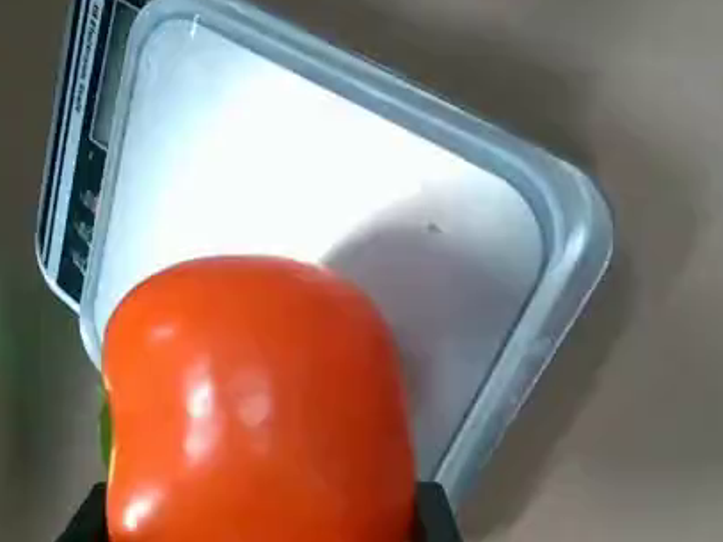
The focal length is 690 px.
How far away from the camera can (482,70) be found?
194 millimetres

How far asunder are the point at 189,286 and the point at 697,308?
128 millimetres

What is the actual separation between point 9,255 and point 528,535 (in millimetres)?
280

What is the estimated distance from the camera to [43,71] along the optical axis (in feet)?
0.961

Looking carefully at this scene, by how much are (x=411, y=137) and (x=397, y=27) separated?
50 millimetres

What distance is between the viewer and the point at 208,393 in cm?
12.8

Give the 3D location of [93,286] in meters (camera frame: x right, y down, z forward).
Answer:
(-0.101, 0.006, 0.252)

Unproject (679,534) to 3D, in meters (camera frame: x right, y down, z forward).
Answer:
(0.088, 0.073, 0.199)

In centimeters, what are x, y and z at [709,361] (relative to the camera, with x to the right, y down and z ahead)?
(8.9, 2.3, 18.3)

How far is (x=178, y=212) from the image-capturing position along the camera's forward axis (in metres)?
0.216

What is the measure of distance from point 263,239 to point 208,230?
0.071 ft

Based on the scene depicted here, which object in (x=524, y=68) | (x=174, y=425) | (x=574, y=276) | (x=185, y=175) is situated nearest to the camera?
(x=174, y=425)

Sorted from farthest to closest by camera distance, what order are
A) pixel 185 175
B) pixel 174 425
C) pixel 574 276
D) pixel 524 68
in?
pixel 185 175
pixel 524 68
pixel 574 276
pixel 174 425

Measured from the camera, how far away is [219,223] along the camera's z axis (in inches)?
8.22

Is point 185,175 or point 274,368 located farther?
point 185,175

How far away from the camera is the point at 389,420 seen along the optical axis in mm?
145

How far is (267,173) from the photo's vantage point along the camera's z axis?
195 millimetres

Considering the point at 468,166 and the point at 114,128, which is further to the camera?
the point at 114,128

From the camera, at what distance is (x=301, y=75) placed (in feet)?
0.602

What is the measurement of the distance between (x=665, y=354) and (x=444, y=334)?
0.194ft

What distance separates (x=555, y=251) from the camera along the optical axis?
0.163m
